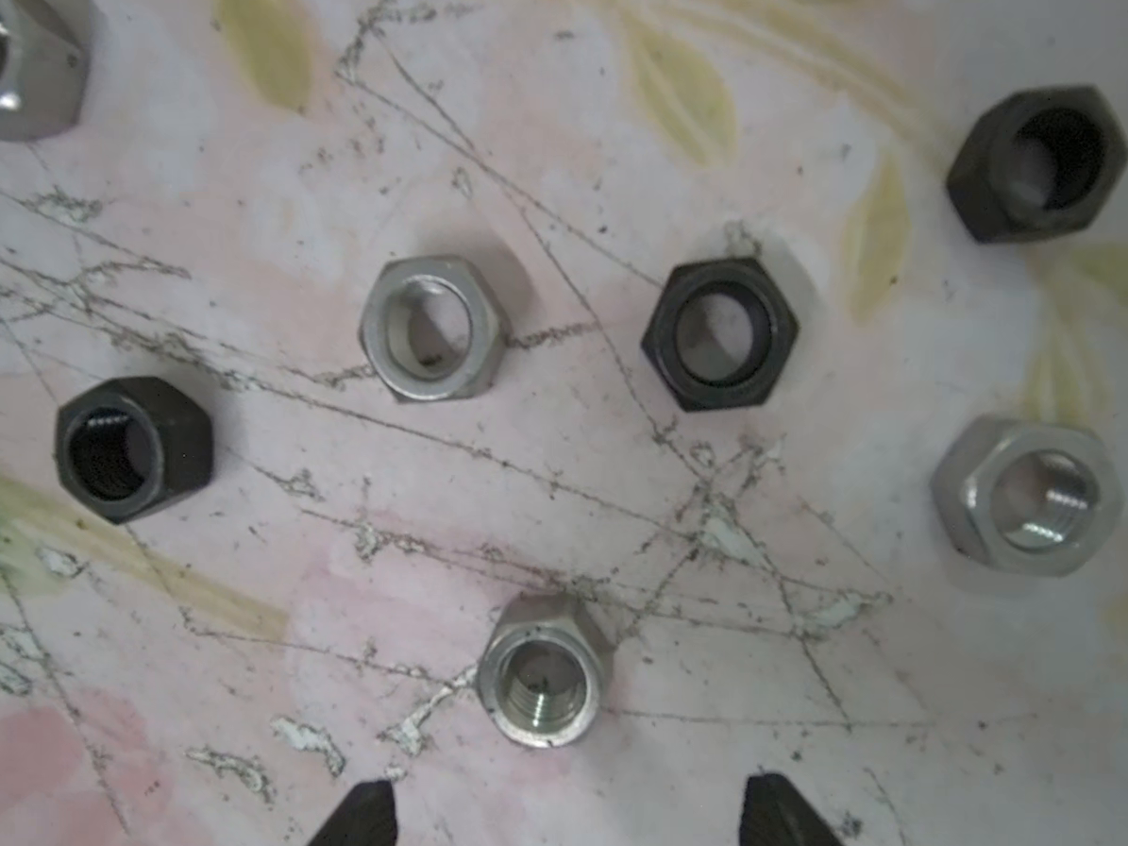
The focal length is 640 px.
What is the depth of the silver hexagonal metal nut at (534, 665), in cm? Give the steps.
Real size ≈ 2.3 cm
Endpoints: (486, 649), (604, 689)
Apparent size = √((604 − 486)² + (689 − 649)²) = 125 px
Distance = focal length × real size / apparent size = 640 × 2.3 / 125 = 11.8 cm
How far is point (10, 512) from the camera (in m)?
0.136
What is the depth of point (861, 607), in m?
0.122
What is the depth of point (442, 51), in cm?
11.8
